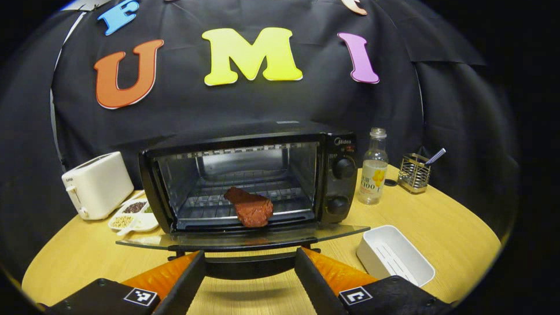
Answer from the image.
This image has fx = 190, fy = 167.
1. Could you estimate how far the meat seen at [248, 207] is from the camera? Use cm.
28.1 cm
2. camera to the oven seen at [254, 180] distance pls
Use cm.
42.3 cm
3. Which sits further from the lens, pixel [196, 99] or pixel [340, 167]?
pixel [196, 99]
